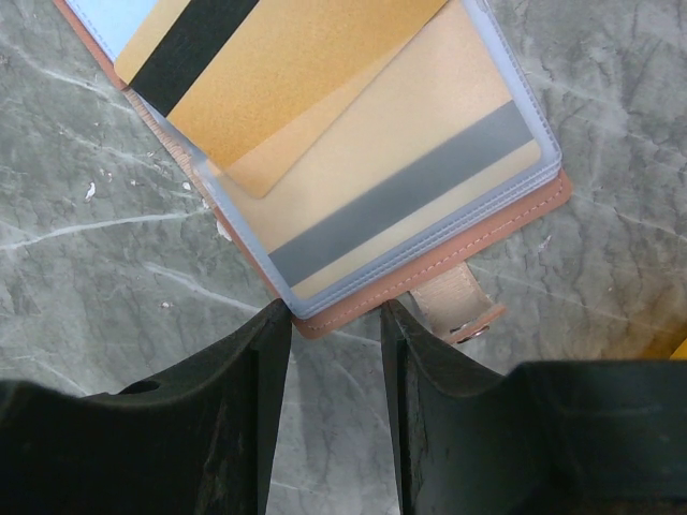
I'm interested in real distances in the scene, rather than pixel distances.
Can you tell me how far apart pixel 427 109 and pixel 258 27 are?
0.174 ft

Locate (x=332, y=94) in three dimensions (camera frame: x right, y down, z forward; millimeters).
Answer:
(-6, -46, 122)

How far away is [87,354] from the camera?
0.522ft

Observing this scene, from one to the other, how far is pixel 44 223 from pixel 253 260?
0.240ft

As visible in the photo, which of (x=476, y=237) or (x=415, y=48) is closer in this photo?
(x=415, y=48)

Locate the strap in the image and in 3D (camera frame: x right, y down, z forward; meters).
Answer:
[456,306], at (0.038, 0.019, 0.152)

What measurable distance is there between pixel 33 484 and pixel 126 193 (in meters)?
0.124

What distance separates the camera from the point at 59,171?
0.139 m

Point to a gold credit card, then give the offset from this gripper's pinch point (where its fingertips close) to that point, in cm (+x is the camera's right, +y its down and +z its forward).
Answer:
[290, 64], offset (-1.4, -7.0, -3.1)

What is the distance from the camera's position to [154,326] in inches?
6.12

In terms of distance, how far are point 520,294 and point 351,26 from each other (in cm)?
10.4

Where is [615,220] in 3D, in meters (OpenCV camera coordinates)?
(0.090, -0.012, 0.143)

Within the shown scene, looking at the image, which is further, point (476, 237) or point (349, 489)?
point (349, 489)

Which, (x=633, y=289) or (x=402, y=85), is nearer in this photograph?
(x=402, y=85)

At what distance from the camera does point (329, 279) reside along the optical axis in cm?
14.3

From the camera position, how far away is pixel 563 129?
0.134 m

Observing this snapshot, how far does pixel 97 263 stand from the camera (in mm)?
149

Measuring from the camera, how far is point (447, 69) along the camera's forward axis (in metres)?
0.122

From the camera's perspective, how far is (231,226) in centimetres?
14.4
